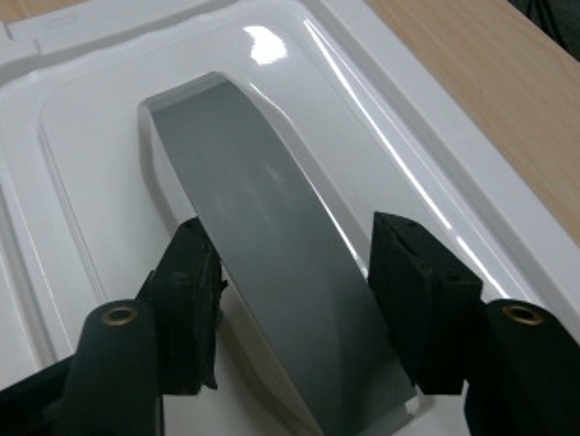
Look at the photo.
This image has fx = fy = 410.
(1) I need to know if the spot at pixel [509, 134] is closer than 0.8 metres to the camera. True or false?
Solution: true
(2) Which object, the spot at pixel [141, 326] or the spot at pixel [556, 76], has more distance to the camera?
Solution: the spot at pixel [556, 76]
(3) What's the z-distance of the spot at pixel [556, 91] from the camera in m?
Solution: roughly 0.349 metres
